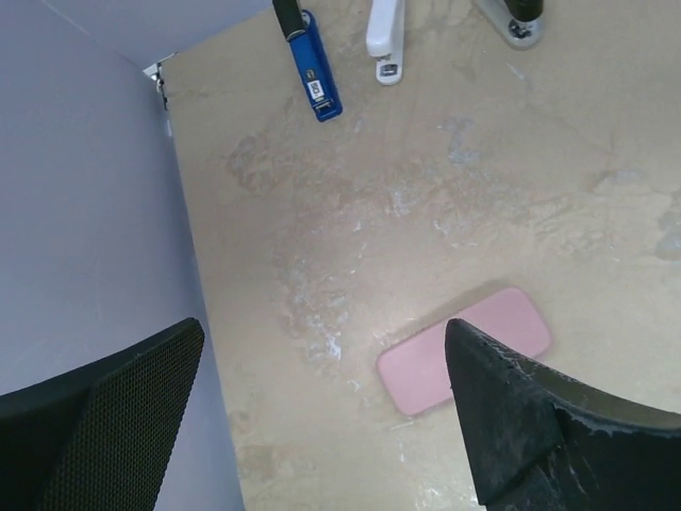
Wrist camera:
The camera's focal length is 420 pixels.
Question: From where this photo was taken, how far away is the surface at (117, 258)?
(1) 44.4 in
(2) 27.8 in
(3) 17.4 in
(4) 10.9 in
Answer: (3) 17.4 in

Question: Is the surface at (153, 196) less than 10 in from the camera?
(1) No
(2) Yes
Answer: (1) No

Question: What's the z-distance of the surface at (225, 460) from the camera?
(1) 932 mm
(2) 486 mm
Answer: (2) 486 mm

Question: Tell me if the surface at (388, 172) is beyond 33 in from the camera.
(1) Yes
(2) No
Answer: (2) No

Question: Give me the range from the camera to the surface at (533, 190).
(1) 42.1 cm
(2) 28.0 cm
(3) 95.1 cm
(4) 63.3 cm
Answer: (1) 42.1 cm

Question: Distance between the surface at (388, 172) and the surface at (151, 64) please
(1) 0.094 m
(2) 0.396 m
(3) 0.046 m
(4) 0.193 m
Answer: (2) 0.396 m

